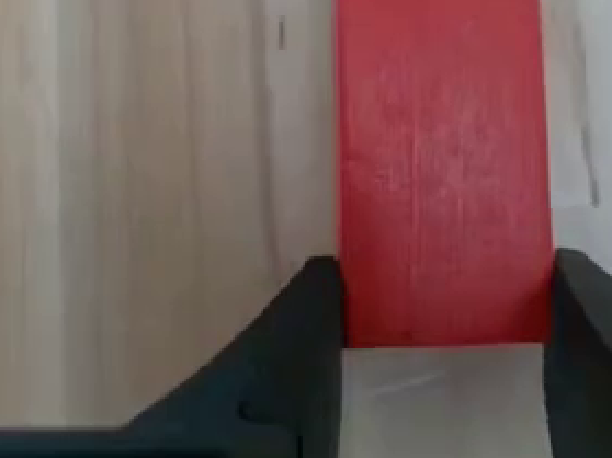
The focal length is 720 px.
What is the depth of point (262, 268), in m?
0.11
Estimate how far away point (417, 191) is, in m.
0.10
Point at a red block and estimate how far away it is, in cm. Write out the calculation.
Position in the image: (439, 64)
Opposite edges: (339, 139), (545, 135)
Size in pixels = √((545 − 339)² + (139 − 135)²) = 206 px
Actual size ≈ 3.0 cm
Distance = focal length × actual size / size in pixels = 720 × 3.0 / 206 = 10.5 cm
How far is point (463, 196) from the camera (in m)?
0.10
